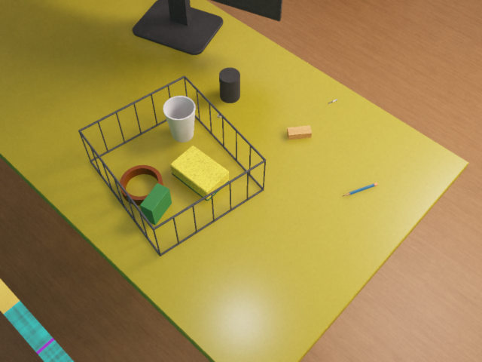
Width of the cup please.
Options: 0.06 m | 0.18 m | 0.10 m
0.06 m
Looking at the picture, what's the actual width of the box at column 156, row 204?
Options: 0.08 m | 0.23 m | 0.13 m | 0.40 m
0.08 m
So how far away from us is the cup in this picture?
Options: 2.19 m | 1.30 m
1.30 m
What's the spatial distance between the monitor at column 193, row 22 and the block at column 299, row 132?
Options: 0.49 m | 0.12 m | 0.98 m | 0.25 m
0.49 m
